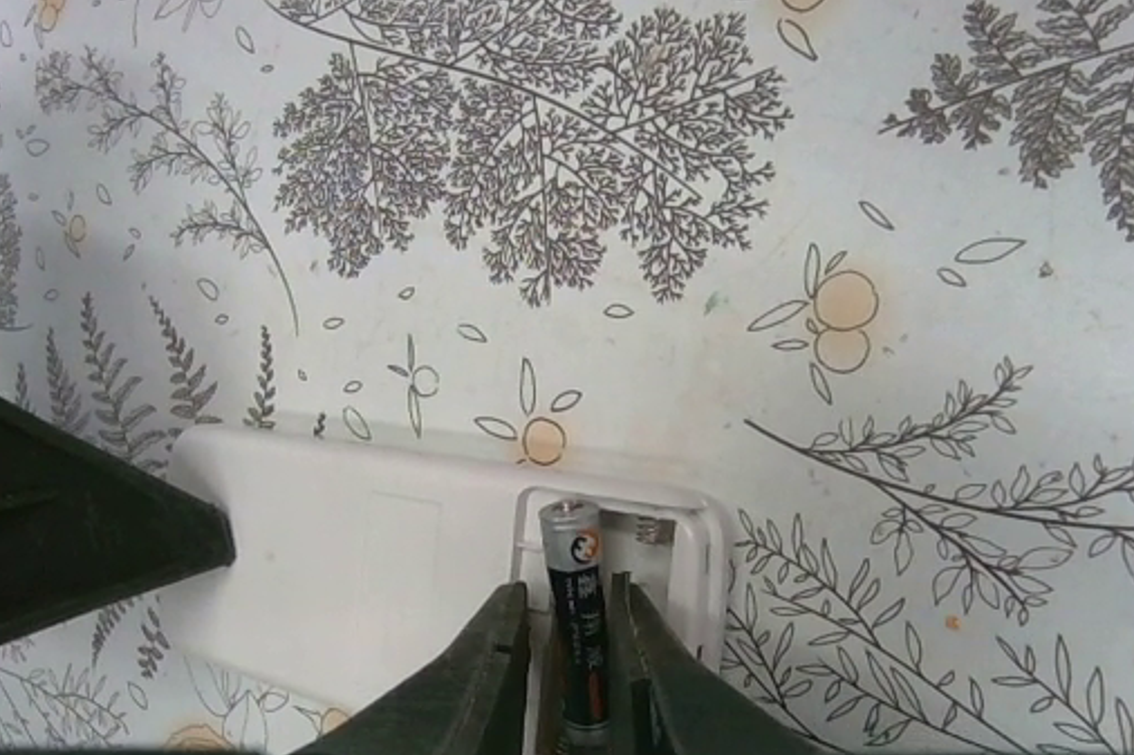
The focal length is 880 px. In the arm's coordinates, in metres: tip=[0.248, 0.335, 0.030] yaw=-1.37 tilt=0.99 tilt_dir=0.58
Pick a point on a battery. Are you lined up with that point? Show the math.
Battery: pixel (572, 518)
Spot straight below the gripper: (568, 606)
Offset right in the picture ≈ 0.004 m
Offset up in the picture ≈ 0.014 m
Picture right, in the arm's axes = (cos(yaw), sin(yaw)) = (cos(-1.37), sin(-1.37)) = (0.199, -0.980)
Picture up, in the arm's axes = (-sin(yaw), cos(yaw)) = (0.980, 0.199)
Move = offset right × picture right + offset up × picture up = 0.004 × (0.199, -0.980) + 0.014 × (0.980, 0.199) = (0.015, -0.001) m
New position = tip + move = (0.248, 0.335) + (0.015, -0.001) = (0.263, 0.334) m
Length of the move = √(0.015² + (-0.001)²) = 0.015 m
Lined up (within 0.02 m)? 0.015 < 0.02, so yes
